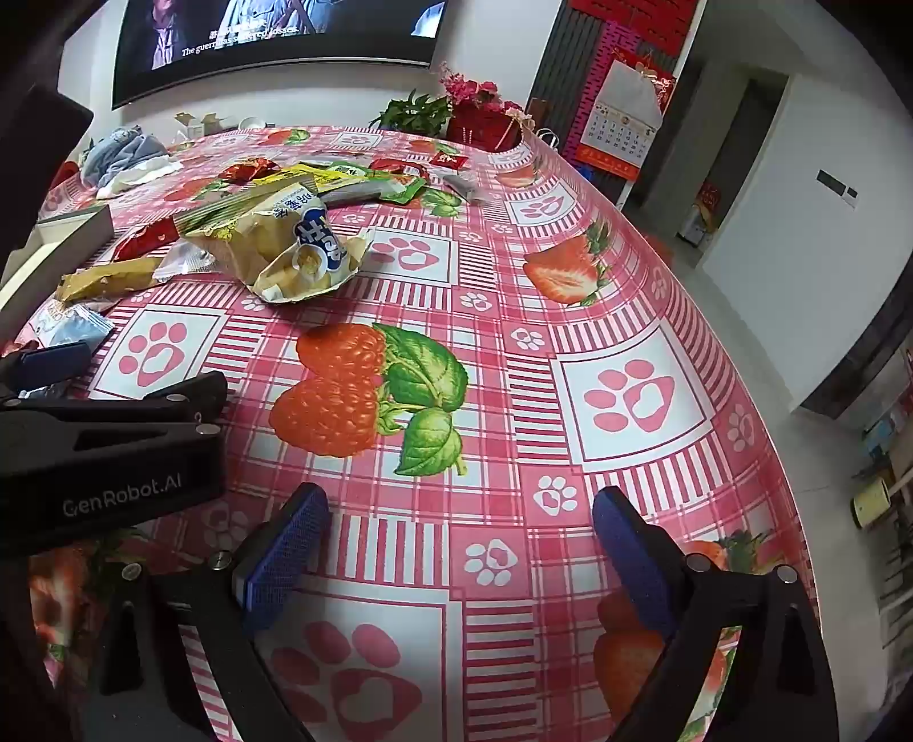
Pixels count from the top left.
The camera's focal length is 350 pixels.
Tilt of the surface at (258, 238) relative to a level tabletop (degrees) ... 65
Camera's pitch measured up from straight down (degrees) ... 44
